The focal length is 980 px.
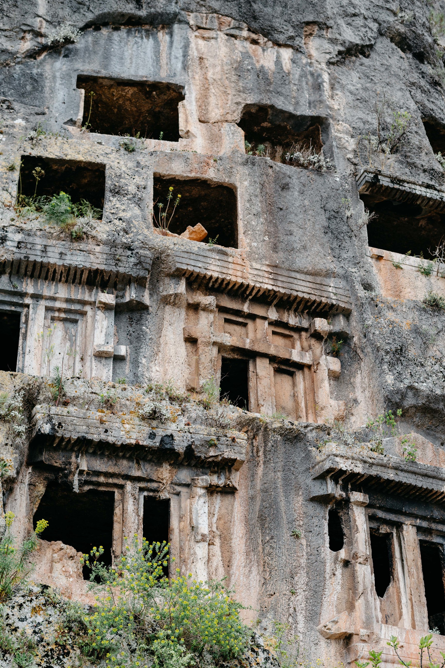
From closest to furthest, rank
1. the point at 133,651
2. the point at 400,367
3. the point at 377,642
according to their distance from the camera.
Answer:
the point at 133,651 → the point at 377,642 → the point at 400,367

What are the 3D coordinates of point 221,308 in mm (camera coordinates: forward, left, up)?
(17808, 14, 462)

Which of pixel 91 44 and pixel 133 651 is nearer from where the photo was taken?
pixel 133 651

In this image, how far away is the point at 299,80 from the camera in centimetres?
2074

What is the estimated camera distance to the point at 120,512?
13.3 m

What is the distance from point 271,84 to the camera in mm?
20420

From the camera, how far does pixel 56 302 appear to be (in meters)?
16.7

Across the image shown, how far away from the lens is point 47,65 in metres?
19.4

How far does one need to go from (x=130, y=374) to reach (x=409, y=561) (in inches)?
213

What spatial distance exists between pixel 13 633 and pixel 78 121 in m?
11.4

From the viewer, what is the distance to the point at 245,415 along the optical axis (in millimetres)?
15119

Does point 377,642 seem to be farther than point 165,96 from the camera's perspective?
No

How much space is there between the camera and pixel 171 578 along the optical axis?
481 inches

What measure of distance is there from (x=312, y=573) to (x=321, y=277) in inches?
248

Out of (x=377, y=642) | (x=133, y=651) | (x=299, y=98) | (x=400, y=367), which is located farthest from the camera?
(x=299, y=98)

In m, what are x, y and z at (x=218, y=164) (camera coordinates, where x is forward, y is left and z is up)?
(18.74, 0.07, 3.21)

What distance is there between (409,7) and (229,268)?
970cm

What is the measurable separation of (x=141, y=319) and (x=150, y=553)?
21.5ft

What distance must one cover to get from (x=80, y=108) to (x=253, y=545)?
9.41 meters

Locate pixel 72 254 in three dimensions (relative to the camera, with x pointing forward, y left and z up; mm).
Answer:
(16553, 2512, 1341)

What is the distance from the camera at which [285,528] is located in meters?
14.1

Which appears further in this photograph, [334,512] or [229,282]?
[229,282]

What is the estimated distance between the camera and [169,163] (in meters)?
18.4
